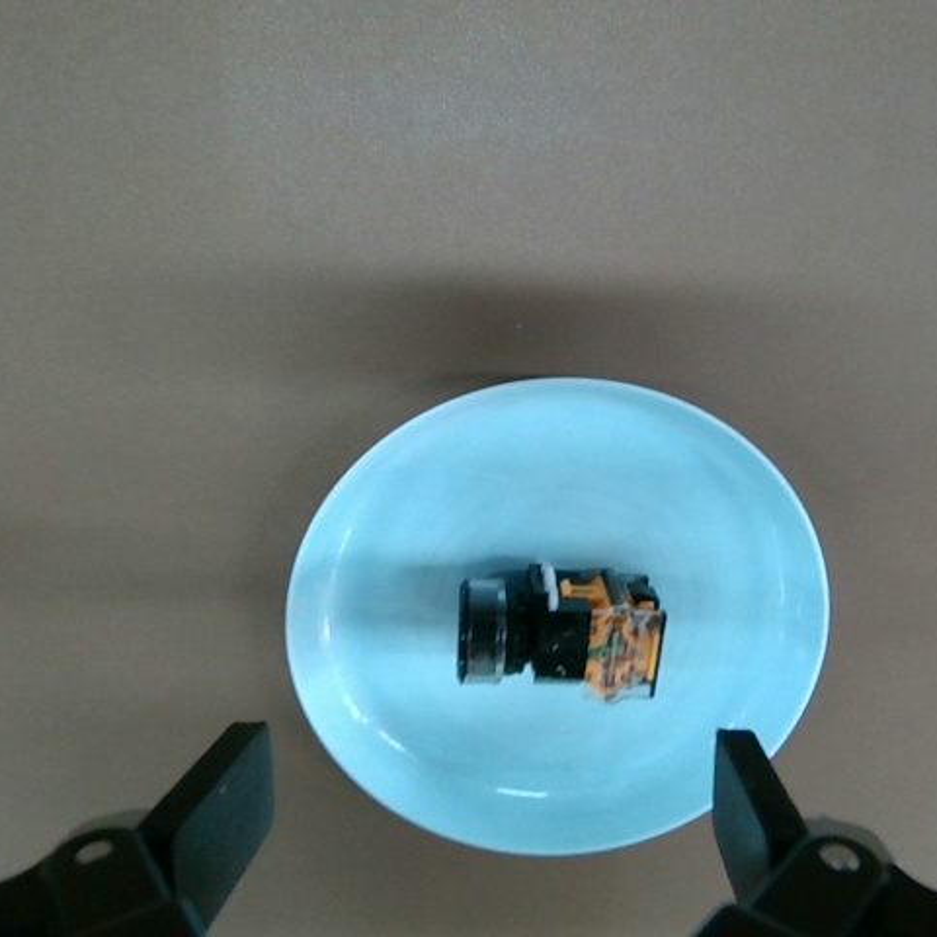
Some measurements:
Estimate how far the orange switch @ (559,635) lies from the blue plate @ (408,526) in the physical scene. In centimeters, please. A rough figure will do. 6 centimeters
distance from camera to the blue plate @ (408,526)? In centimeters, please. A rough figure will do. 26 centimeters
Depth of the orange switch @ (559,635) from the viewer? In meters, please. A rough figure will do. 0.24 meters
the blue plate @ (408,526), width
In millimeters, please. 182 millimeters
